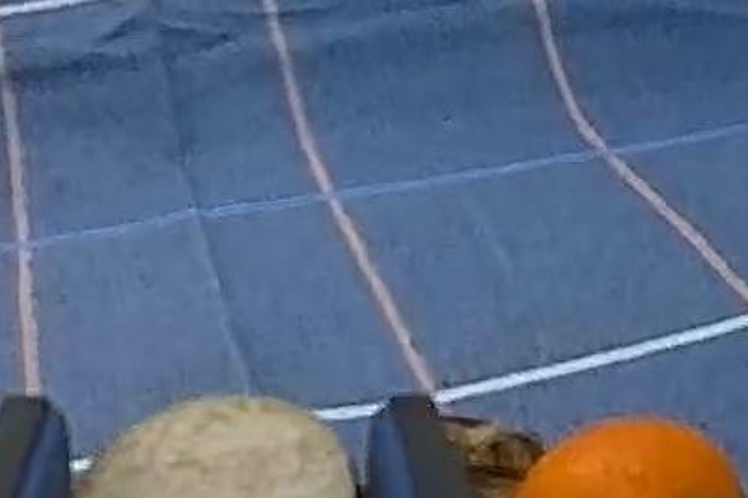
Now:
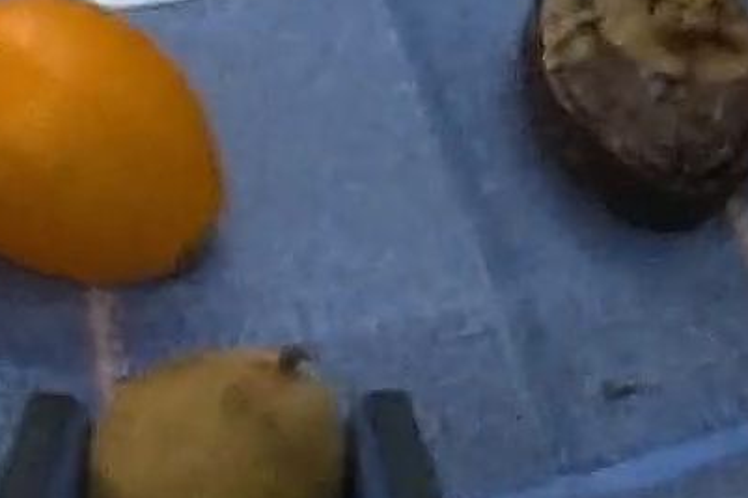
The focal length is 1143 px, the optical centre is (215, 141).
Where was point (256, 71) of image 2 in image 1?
out of view
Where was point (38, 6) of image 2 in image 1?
hidden
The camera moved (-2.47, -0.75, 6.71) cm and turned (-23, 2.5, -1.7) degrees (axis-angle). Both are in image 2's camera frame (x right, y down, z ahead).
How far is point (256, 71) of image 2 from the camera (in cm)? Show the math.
Same point in image 1: out of view, so can't triangulate
Depth by eye ≈ 16.5 cm
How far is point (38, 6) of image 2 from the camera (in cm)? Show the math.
Same point in image 1: hidden, so can't triangulate
Depth by eye ≈ 13.5 cm
